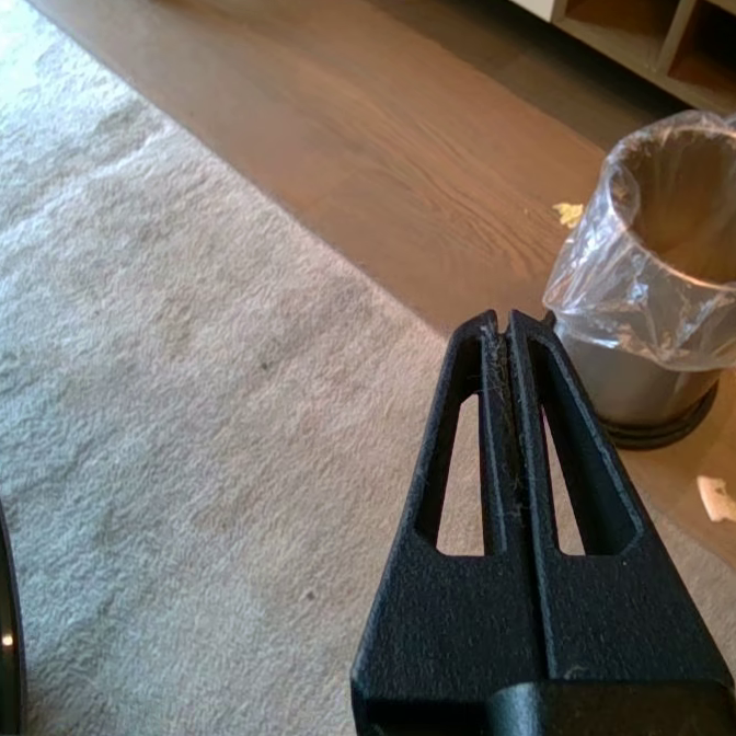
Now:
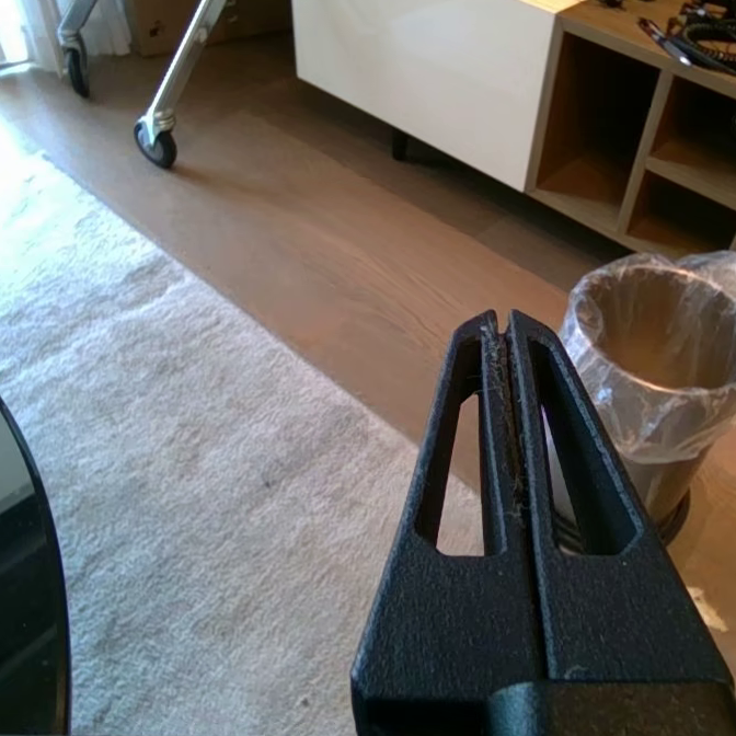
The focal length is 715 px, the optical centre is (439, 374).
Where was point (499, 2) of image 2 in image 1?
out of view
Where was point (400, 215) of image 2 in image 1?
[406, 48]
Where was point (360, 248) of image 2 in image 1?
[361, 89]
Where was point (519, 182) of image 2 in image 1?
[545, 9]
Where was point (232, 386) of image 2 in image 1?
[223, 254]
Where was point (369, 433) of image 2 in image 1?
[373, 308]
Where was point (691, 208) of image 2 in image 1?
out of view
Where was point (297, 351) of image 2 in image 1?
[293, 213]
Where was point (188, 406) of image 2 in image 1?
[176, 278]
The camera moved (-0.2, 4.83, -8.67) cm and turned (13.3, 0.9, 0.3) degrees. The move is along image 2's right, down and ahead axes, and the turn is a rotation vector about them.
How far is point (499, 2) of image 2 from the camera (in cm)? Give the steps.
Match in image 1: out of view, so can't triangulate
Depth by eye ≈ 108.8 cm
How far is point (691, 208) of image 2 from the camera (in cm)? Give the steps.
Match in image 1: out of view, so can't triangulate
Depth by eye ≈ 120.3 cm
